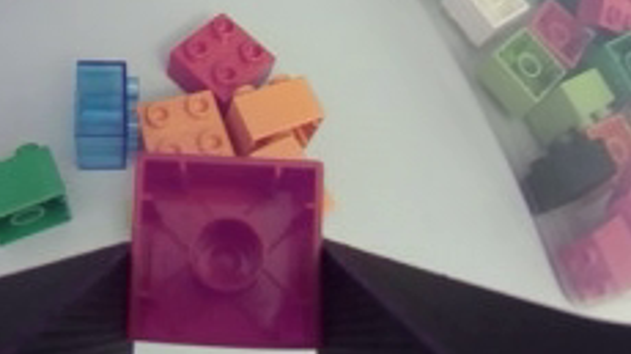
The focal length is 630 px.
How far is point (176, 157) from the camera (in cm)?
9.8
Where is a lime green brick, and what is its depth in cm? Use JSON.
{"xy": [517, 69], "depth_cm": 25.1}
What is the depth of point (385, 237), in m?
0.247
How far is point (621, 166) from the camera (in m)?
0.198
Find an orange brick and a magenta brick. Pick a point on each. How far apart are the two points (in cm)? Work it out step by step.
Orange brick: pixel (182, 124), depth ~ 23.5 cm
Magenta brick: pixel (223, 237), depth ~ 9.8 cm
Gap across the image ~ 2.1 cm
Depth gap = 23.5 - 9.8 = 13.7 cm
Straight-line distance = sqrt(gap across the image**2 + depth gap**2) = sqrt(2.1**2 + 13.7**2) = 13.9 cm
